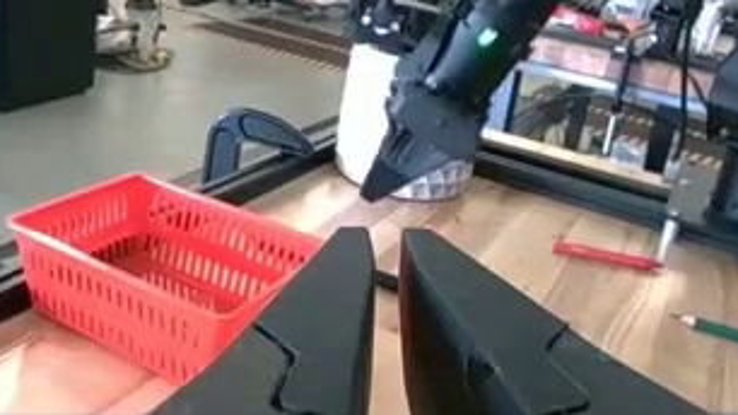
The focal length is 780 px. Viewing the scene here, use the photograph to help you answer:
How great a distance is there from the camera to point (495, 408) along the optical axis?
6.8cm

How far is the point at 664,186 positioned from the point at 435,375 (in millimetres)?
768

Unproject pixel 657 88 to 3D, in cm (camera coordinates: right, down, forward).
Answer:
(59.4, -25.0, 163.3)

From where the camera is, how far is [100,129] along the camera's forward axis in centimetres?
315.8

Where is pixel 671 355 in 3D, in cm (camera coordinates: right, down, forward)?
(19.3, 9.4, 52.3)

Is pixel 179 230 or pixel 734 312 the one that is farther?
pixel 734 312

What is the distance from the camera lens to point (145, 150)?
9.874 feet

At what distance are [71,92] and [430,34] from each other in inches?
129.29

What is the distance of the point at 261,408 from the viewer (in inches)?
2.38

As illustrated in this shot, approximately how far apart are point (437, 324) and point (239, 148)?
2.192ft

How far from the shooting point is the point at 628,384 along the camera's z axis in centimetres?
6.6

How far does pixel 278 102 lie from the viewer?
12.794ft

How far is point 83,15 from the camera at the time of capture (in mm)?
3340

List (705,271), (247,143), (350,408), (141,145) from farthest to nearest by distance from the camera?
(141,145) > (247,143) > (705,271) > (350,408)

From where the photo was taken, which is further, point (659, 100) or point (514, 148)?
point (659, 100)

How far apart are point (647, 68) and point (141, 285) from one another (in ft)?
4.822

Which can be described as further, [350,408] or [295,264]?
[295,264]

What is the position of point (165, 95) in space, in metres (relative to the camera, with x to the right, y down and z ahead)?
(-0.990, -0.546, 3.714)

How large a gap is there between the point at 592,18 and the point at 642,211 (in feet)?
4.457

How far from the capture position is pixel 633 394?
65 mm

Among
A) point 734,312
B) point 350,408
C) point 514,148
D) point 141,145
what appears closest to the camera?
point 350,408

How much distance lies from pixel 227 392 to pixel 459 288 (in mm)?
31

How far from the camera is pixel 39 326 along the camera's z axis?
433 millimetres
